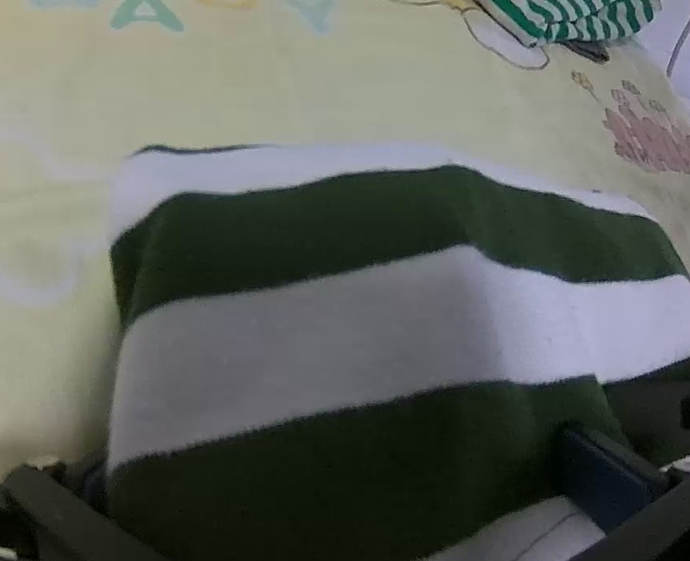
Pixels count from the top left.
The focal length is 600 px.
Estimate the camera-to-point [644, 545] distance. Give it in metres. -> About 0.070 metres from the camera.
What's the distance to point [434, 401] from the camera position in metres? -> It's roughly 0.117 metres from the lens.
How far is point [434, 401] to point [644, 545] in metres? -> roughly 0.054 metres
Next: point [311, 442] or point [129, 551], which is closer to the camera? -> Should be point [129, 551].
